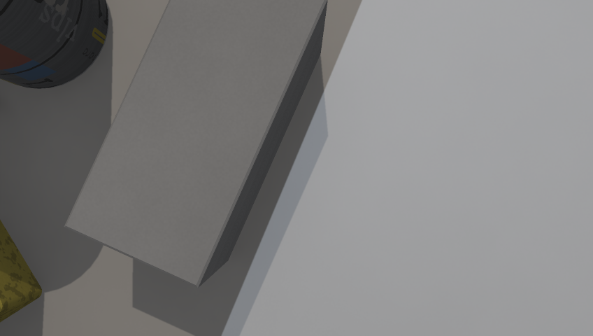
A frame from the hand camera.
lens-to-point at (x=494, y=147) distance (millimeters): 194
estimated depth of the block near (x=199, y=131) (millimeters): 138
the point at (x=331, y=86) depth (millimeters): 196
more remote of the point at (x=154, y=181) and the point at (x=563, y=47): point at (x=563, y=47)
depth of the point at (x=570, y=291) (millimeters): 191
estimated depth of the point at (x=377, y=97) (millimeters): 195
